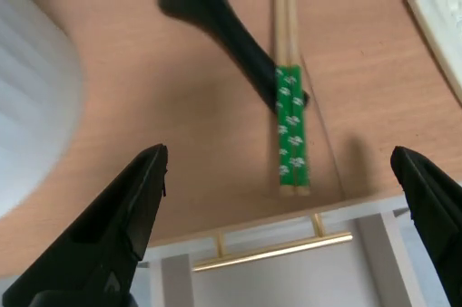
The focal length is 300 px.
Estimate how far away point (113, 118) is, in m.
0.192
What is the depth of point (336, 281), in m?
0.508
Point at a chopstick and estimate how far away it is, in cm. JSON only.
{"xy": [293, 170], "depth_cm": 16.3}
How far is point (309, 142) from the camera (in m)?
0.169
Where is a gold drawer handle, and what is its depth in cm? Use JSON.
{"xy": [227, 259], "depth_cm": 28.3}
